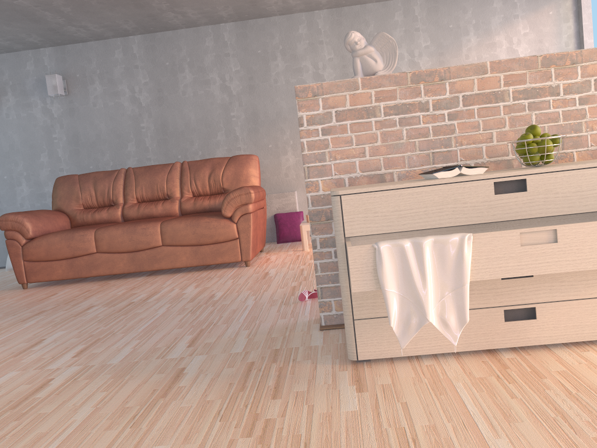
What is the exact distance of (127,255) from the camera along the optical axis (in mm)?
4269

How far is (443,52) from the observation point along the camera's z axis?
5623 millimetres

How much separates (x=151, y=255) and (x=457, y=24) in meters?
4.02

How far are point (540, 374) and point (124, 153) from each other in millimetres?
5332

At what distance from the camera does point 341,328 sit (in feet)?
7.39

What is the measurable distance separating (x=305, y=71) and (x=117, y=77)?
2.14 m

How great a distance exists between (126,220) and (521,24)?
15.0 ft

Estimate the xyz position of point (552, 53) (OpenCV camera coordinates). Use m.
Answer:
(1.03, -0.69, 2.09)

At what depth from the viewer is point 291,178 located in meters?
5.86

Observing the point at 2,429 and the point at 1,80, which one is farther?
the point at 1,80

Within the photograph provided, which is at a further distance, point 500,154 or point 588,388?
point 500,154

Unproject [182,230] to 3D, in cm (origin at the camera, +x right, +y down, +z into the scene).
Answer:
(-94, 5, 420)

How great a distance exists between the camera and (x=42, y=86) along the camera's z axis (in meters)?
5.95

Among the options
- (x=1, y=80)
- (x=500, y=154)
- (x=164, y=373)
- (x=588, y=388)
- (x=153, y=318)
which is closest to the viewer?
(x=588, y=388)

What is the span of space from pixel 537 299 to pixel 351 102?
1.05 meters

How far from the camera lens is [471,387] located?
1532mm

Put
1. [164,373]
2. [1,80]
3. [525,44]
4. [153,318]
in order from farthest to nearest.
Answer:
1. [1,80]
2. [525,44]
3. [153,318]
4. [164,373]

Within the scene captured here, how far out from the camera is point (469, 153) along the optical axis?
2151mm

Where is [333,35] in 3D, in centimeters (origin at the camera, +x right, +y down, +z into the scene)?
(38, -207, 568)

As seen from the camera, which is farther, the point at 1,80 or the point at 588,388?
the point at 1,80

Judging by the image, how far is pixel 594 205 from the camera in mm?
1697

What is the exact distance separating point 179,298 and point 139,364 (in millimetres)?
1217

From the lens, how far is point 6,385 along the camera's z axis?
201cm
